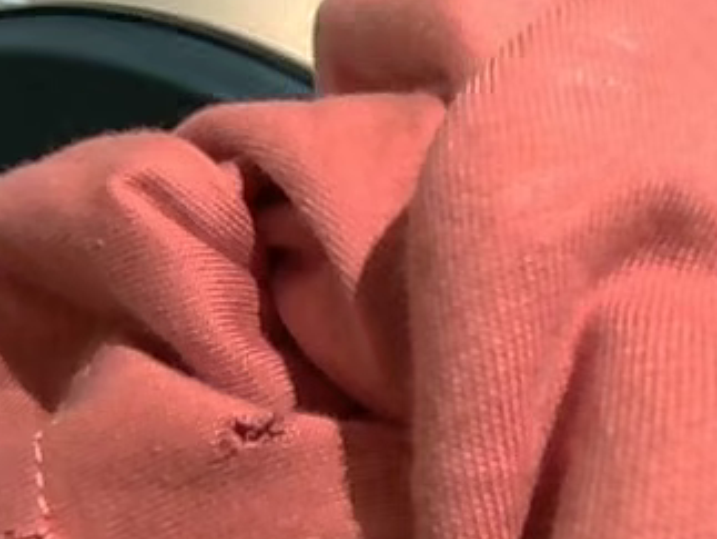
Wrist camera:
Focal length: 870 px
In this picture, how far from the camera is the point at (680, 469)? Looks like 2.4 in.
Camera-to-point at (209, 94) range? It's roughly 11.6 in from the lens.
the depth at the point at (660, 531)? I'd say 2.4 in.
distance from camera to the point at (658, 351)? Estimated at 2.6 in.
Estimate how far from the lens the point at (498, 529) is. I'd say 2.6 in.
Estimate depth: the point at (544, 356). Looks like 2.7 in.
